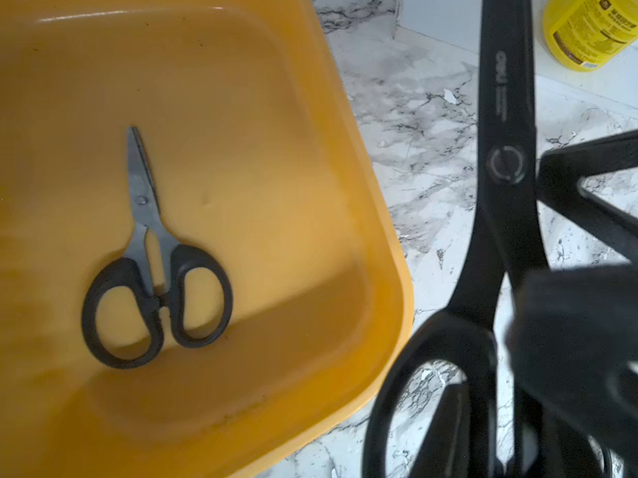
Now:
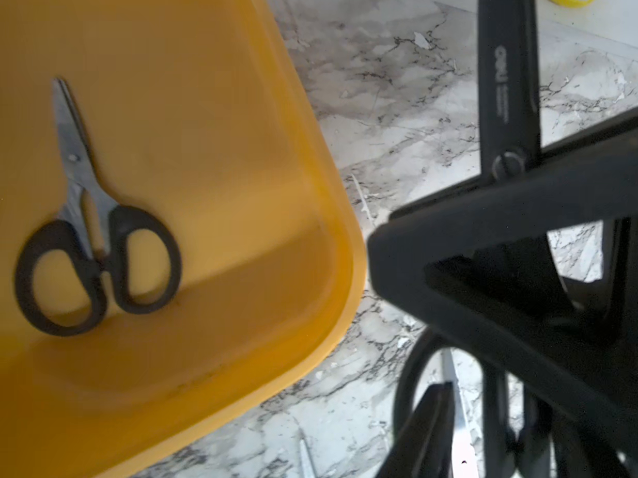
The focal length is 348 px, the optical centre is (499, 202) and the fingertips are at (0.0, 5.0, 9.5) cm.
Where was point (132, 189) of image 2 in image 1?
[191, 229]
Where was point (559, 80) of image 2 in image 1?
[567, 134]
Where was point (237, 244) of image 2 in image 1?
[283, 280]
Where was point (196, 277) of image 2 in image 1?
[245, 312]
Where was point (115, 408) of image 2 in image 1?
[165, 439]
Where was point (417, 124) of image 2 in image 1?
[444, 171]
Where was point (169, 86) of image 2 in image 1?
[229, 134]
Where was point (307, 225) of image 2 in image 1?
[346, 263]
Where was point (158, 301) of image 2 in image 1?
[211, 335]
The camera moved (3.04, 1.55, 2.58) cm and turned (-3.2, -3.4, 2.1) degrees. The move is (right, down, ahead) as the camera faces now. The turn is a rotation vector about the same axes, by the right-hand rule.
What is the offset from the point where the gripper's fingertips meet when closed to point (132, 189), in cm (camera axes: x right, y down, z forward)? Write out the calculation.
Match in image 1: (191, 229)
Lens distortion: small
Corrected for the turn = (191, 229) rotated by (3.2, 3.4, -2.1) degrees = (228, 219)
Disparity in x = 228 − 132 = 96 px
Pixels from centre = 228 − 499 = -271 px
Depth = (focal length × move right − pixels from centre × move ahead) / disparity = (348 × 3.04 − (-271) × 2.58) / 96 = (1057.92 − (-699.18)) / 96 = 1757.1 / 96 = 18.3 cm
Right of the camera = (x − centre x) × depth / focal length = (132 − 499) × 18.3 / 348 = -19.3 cm
Down from the camera = (y − centre y) × depth / focal length = (189 − 202) × 18.3 / 348 = -0.7 cm
From the fingertips = (right, down, depth) − fingertips = (-19.3, -0.7, 18.3) − (0.0, 5.0, 9.5) = (-19.3, -5.7, 8.8) cm
Between the fingers? no
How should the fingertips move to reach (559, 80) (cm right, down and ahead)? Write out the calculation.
Match in image 1: (567, 134)
Lens distortion: small, but non-square pixels can throw off triangulation
Depth ≈ 29.9 cm
Right of the camera ≈ 5.2 cm
Down from the camera ≈ -9.8 cm
From the fingertips = (right, down, depth) − fingertips = (5.2, -9.8, 29.9) − (0.0, 5.0, 9.5) = (5.2, -14.8, 20.4) cm
Between the fingers? no
